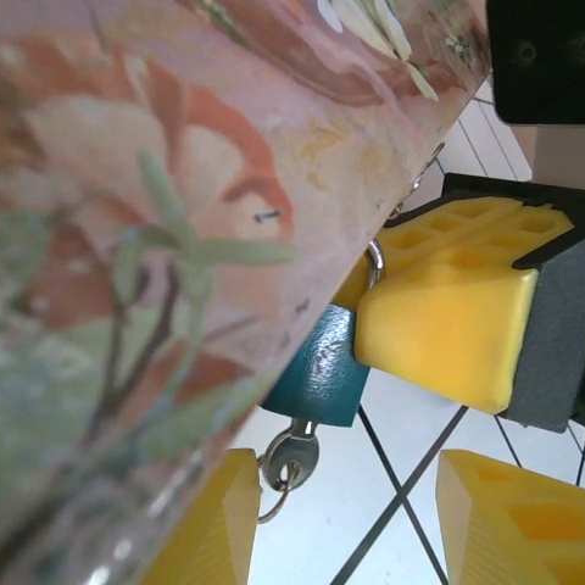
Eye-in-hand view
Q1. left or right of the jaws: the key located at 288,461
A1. Left, no doubt.

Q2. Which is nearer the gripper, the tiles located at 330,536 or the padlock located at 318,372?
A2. Go with the padlock.

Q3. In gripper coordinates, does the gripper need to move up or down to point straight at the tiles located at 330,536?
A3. Shift down.

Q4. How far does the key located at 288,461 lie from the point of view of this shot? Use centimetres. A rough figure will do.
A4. It's roughly 10 centimetres from the lens.

